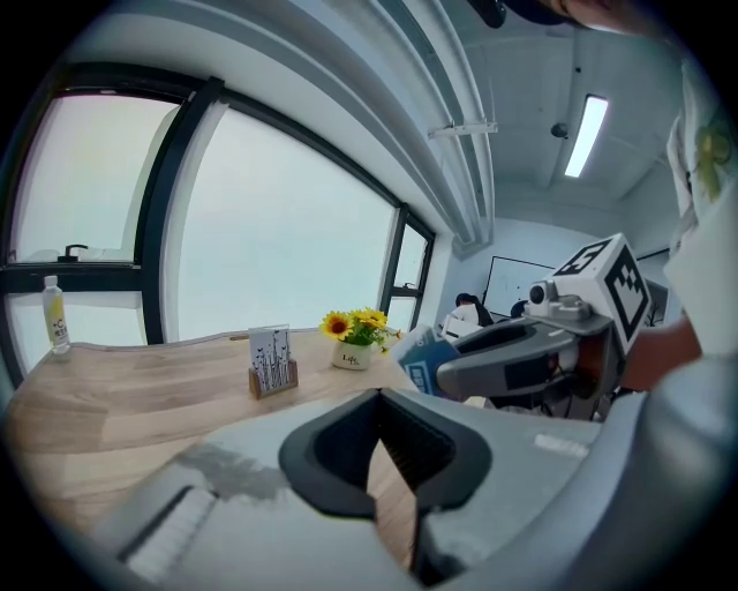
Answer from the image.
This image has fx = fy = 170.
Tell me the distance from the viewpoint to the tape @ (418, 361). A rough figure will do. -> 14 centimeters
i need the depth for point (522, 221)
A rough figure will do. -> 205 centimeters
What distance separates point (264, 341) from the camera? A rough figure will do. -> 32 centimeters
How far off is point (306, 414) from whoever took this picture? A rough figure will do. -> 7 centimeters
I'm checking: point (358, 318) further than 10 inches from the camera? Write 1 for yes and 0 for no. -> 1
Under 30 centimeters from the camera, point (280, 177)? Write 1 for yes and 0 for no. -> 0
